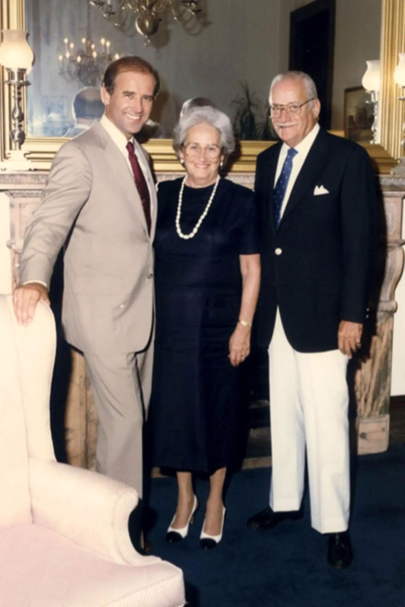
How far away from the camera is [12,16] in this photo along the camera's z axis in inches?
128

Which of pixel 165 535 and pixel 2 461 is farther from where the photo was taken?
pixel 165 535

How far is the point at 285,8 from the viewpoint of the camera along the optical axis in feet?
11.9

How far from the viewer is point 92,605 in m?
1.67

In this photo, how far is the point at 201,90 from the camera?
3561 millimetres

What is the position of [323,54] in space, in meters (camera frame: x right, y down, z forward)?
(0.58, -1.20, 3.73)

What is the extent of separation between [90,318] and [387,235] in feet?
6.37

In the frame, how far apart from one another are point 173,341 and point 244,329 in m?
0.26

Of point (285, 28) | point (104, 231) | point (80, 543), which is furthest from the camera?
point (285, 28)

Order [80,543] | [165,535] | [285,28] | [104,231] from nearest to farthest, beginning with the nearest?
1. [80,543]
2. [104,231]
3. [165,535]
4. [285,28]

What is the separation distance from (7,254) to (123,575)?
2027 millimetres

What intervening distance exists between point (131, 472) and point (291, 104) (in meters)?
1.38

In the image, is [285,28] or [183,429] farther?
[285,28]

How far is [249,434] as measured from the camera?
397cm

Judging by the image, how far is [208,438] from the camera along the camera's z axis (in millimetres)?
2822

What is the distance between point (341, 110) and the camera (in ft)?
12.6

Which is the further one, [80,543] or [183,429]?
[183,429]

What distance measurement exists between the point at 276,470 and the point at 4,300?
1.42 m

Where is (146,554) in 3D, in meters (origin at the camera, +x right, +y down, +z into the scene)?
(-0.20, 0.92, 2.84)

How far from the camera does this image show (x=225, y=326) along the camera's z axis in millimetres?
2785

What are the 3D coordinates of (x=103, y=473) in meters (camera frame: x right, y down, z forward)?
(-0.34, 0.58, 2.65)

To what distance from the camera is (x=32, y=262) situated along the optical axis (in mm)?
2291

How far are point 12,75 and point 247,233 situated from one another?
1293 millimetres
